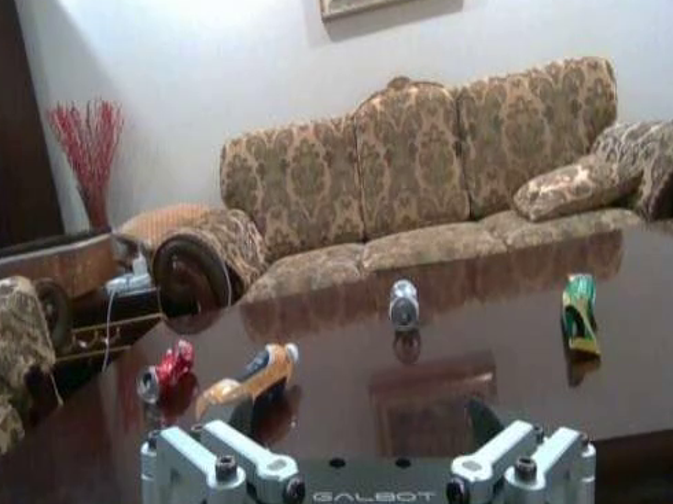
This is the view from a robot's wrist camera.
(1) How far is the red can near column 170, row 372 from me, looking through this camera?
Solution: 86.4cm
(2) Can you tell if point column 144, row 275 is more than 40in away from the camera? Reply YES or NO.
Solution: YES
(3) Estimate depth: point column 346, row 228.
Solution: 229.0cm
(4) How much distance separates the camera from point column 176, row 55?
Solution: 262.0cm
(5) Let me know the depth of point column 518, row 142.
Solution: 217.9cm
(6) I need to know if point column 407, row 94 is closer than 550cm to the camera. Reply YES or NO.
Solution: YES
